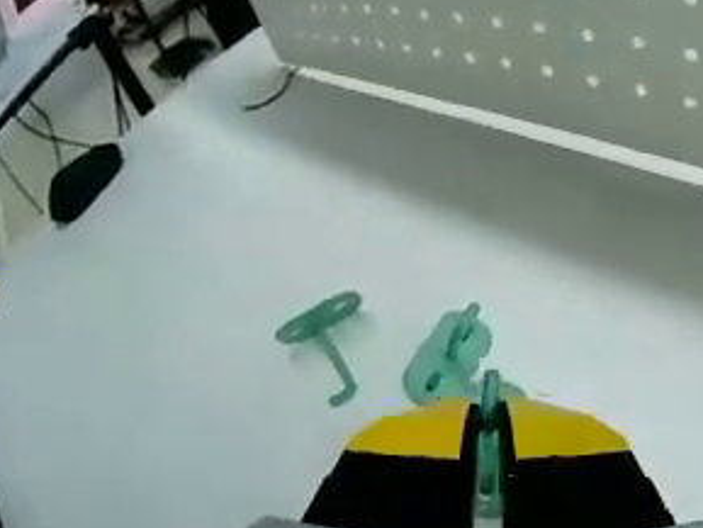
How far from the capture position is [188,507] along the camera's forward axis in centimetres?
22.5

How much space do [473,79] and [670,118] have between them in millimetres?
121

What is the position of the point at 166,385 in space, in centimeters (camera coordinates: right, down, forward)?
(-10.8, 7.2, 27.8)

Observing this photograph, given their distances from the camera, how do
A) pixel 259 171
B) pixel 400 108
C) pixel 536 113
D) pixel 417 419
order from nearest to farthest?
pixel 417 419
pixel 536 113
pixel 400 108
pixel 259 171

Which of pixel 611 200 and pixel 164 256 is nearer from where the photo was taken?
pixel 611 200

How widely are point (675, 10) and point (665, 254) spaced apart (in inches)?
4.26

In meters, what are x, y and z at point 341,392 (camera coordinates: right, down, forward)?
(-0.006, 0.059, 0.230)

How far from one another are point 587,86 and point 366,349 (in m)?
0.17

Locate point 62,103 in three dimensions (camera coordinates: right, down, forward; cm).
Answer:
(-250.7, -114.4, 368.5)

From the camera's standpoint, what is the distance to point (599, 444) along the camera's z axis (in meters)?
0.08

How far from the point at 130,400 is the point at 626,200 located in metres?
0.30

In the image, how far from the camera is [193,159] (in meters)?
0.42

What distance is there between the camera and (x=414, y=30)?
11.14 inches

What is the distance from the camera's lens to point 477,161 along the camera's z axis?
28.5cm

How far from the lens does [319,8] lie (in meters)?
0.34

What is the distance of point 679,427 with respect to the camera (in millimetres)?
157

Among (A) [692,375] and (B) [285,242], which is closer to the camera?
(A) [692,375]

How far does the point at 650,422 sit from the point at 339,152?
10.04 inches

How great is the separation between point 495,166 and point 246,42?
0.41m

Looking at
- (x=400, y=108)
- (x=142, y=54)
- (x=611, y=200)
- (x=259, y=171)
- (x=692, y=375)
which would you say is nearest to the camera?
(x=692, y=375)

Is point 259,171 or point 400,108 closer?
point 400,108

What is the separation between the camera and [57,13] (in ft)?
2.02

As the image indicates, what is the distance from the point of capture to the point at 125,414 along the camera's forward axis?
277 millimetres
